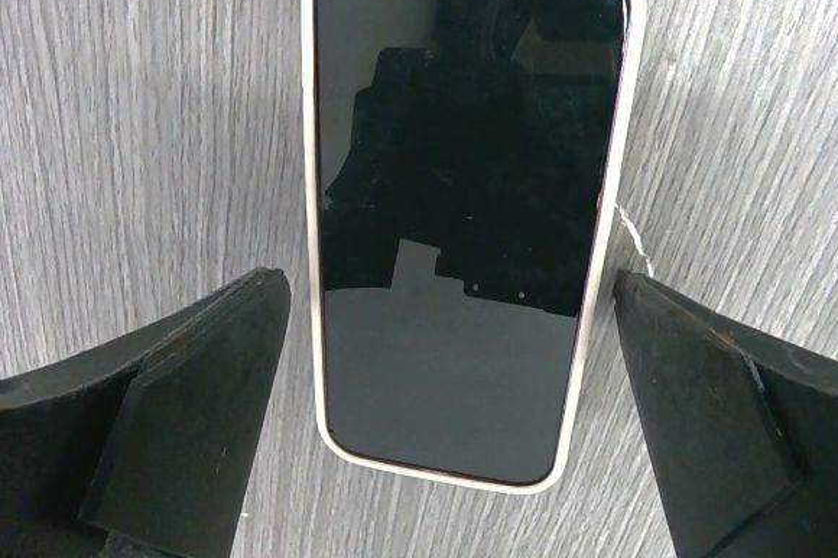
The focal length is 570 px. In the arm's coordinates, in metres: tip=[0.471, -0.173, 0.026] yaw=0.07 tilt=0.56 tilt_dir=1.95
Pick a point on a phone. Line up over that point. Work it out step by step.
Phone: at (470, 58)
Where the gripper would land: (450, 283)
Gap right in the image: about 0.005 m
Gap up in the image: about 0.058 m
Image right, in the arm's axes = (cos(yaw), sin(yaw)) = (cos(0.07), sin(0.07)) = (0.998, 0.070)
Image up, in the arm's axes = (-sin(yaw), cos(yaw)) = (-0.070, 0.998)
Move = gap right * image right + gap up * image up = 0.005 * (0.998, 0.070) + 0.058 * (-0.070, 0.998) = (0.001, 0.058) m
Goal = tip + move = (0.471, -0.173) + (0.001, 0.058) = (0.472, -0.115) m
Distance to move = sqrt(0.001^2 + 0.058^2) = 0.058 m
Lined up already (within 0.02 m)? 0.058 >= 0.02, so no
